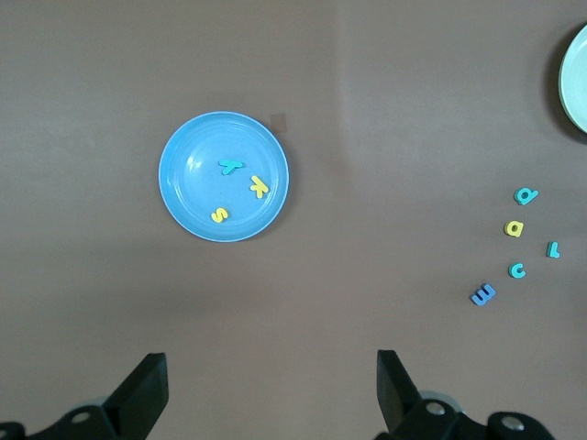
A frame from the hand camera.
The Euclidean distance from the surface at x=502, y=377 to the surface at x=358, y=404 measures twenty-six centimetres.
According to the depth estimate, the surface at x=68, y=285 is fifty-eight centimetres from the camera.
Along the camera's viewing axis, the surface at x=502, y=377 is sixty-two centimetres out.
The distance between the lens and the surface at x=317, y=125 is fifty-six centimetres.
